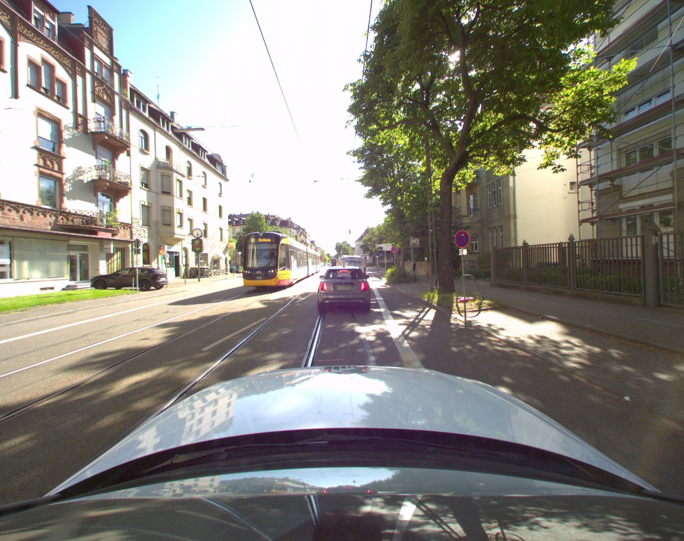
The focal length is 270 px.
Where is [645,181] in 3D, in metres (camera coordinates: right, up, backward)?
(14.26, 4.16, -12.67)

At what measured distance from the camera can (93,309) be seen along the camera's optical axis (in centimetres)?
1150

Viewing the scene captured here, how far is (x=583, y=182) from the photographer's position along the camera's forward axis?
14.4 meters

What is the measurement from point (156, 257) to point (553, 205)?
35.9 m

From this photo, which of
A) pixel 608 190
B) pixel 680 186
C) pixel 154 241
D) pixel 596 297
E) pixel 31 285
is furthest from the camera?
pixel 154 241

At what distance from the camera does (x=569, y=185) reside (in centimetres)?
2221

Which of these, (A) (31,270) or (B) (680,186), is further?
(A) (31,270)

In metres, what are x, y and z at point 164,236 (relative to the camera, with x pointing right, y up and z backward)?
(-17.63, 3.32, -27.03)

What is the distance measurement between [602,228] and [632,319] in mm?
11801

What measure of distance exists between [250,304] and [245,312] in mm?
1892

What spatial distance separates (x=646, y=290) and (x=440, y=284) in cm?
569

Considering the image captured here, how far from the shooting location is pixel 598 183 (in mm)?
14570

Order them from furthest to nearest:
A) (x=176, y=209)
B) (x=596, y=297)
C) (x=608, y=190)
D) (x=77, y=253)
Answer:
(x=176, y=209)
(x=77, y=253)
(x=608, y=190)
(x=596, y=297)

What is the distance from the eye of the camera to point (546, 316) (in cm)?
708

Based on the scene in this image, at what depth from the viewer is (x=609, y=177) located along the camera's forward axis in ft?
44.4

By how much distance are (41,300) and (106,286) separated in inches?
255

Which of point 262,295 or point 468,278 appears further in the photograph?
point 468,278

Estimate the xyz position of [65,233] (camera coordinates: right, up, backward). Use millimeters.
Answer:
(-16979, 2276, -16740)

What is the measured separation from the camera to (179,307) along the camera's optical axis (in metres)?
10.4

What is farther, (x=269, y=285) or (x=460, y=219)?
(x=460, y=219)

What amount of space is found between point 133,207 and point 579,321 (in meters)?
29.9

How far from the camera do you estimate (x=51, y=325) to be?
26.1ft

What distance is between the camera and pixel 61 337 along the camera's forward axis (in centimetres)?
637
